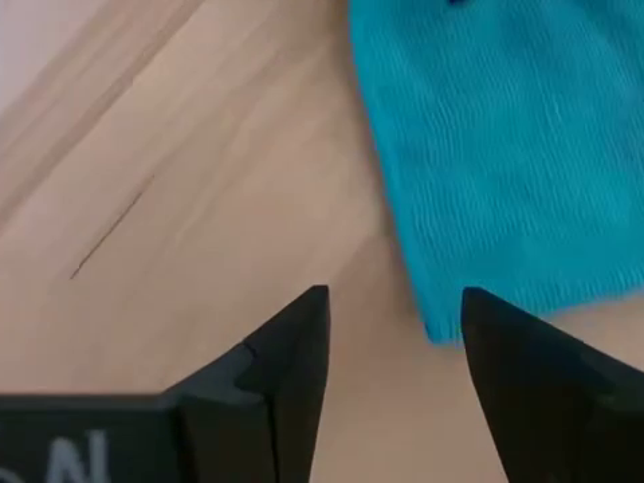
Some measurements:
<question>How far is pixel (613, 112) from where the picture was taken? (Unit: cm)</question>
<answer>15.1</answer>
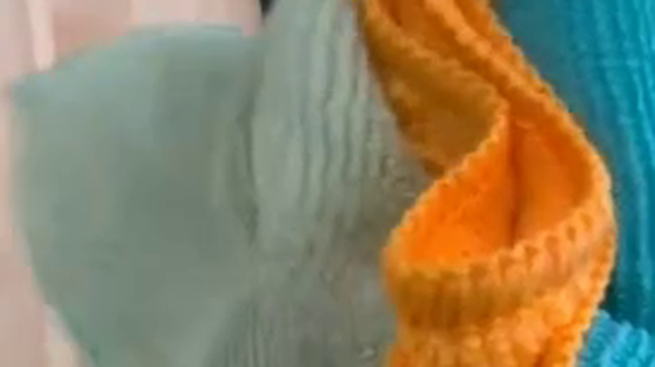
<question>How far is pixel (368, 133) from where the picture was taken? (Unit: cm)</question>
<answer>9.4</answer>
